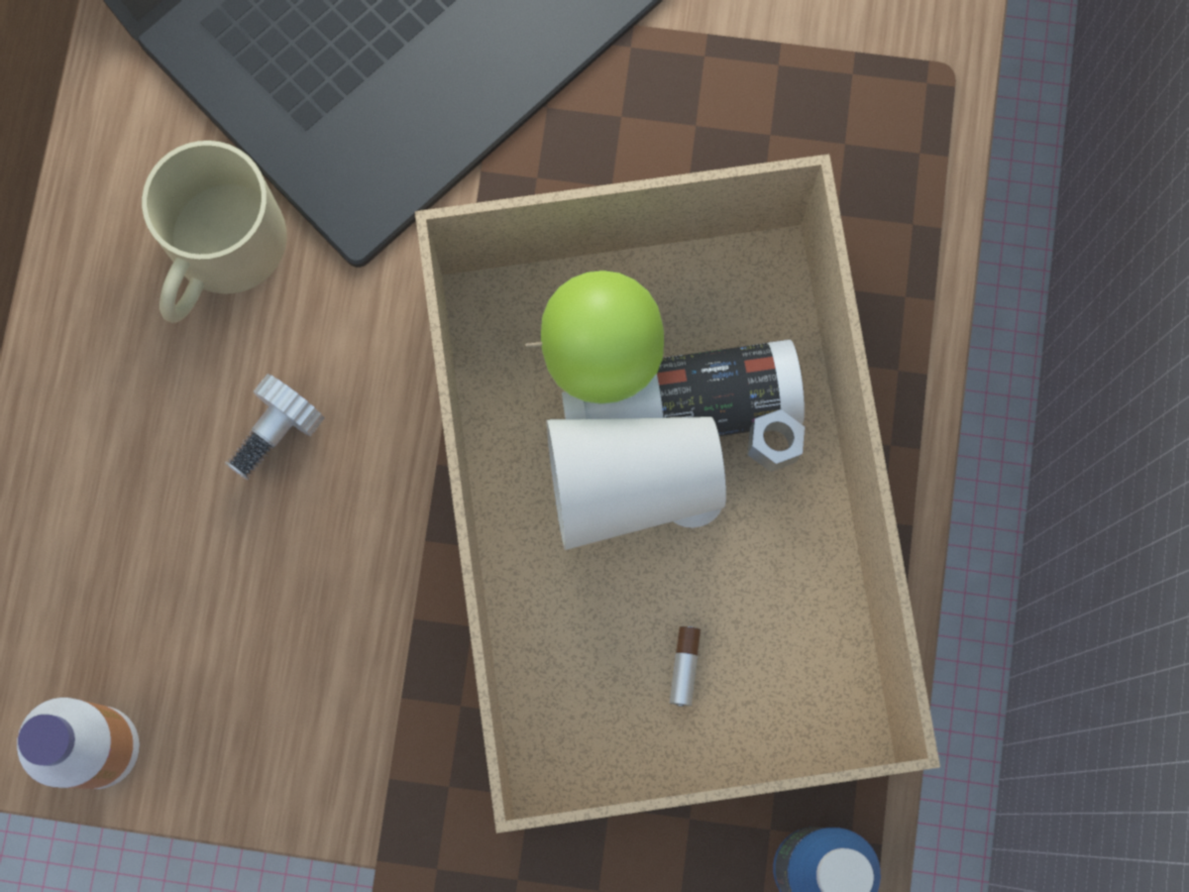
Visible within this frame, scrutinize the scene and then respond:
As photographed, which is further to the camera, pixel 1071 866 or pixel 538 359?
pixel 1071 866

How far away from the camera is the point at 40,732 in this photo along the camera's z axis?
3.472 ft

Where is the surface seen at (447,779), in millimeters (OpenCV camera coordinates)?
(-95, 215, 1165)

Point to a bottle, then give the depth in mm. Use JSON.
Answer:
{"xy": [77, 744], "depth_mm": 1074}

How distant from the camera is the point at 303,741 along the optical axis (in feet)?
3.848

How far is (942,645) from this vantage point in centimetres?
203.0

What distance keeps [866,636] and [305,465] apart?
1.277ft

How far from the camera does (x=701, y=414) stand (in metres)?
1.159

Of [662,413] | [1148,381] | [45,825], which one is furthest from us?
[45,825]

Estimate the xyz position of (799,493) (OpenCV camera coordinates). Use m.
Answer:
(0.136, 0.031, 1.199)

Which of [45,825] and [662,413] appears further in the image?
[45,825]

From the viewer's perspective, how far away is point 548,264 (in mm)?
1232

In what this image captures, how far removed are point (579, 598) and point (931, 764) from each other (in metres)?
0.262

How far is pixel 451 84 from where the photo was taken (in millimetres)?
1252

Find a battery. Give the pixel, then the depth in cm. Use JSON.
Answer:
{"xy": [685, 666], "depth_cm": 116.2}

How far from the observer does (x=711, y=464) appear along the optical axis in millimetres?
1101

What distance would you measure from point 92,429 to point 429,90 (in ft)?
1.072

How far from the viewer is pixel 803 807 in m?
1.161

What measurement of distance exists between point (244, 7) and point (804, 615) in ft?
1.878
